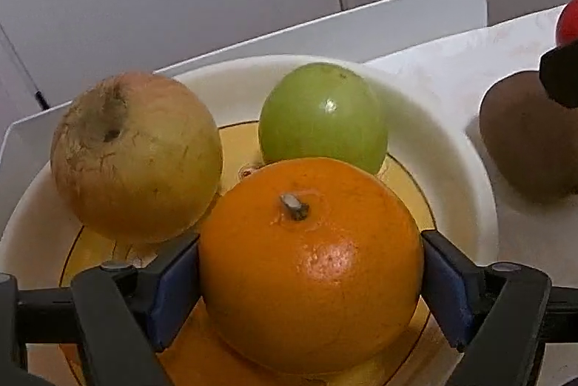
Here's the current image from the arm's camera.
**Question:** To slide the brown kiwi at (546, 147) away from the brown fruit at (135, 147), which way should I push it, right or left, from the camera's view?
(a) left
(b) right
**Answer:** b

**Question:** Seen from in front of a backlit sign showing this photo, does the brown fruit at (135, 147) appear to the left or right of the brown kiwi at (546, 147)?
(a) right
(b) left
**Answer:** b

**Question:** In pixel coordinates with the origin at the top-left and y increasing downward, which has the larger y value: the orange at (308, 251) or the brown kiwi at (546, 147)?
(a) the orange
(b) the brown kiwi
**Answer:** a

